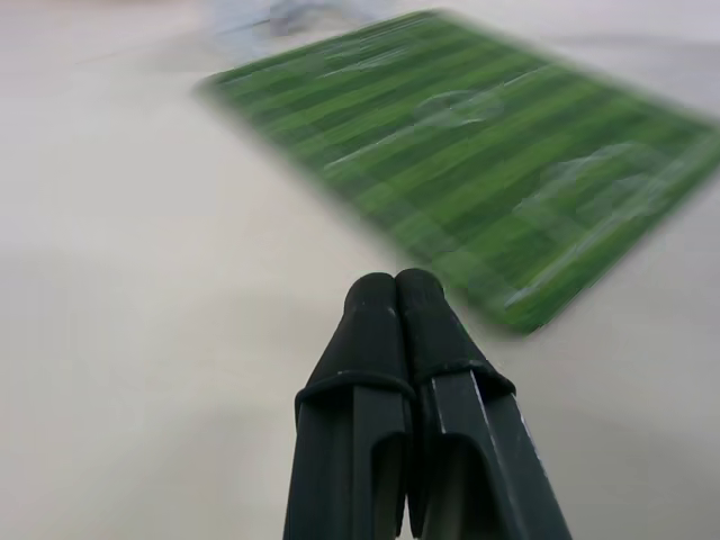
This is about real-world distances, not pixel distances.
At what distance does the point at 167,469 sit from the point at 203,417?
1.6 centimetres

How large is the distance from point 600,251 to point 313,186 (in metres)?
0.12

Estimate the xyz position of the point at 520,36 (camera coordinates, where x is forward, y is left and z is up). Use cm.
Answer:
(31.1, -11.3, 16.7)

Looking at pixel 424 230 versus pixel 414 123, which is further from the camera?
pixel 414 123

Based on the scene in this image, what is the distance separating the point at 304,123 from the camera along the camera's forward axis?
23.6 centimetres

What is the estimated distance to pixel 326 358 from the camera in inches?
2.71

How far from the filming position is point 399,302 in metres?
0.09

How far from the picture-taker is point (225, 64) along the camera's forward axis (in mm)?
289

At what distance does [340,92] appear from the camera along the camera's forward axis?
0.847 feet

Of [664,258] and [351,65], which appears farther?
[351,65]

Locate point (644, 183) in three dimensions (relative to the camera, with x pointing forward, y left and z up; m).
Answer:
(0.194, -0.125, 0.039)

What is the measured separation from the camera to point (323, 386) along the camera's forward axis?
0.06 metres

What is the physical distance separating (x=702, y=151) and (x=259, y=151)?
215 millimetres

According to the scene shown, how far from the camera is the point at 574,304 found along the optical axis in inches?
5.89

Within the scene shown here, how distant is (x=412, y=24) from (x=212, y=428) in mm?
320

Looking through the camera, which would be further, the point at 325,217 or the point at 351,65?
the point at 351,65

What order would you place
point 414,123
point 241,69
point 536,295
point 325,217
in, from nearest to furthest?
point 536,295
point 325,217
point 414,123
point 241,69

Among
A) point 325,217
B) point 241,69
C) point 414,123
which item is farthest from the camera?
point 241,69

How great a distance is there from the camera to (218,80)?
27.4 centimetres

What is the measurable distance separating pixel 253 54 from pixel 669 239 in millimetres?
268

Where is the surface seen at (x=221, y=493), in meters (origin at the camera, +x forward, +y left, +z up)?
(0.111, 0.035, -0.056)

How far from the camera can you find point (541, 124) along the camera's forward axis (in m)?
0.23

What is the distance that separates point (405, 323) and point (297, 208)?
0.12 m
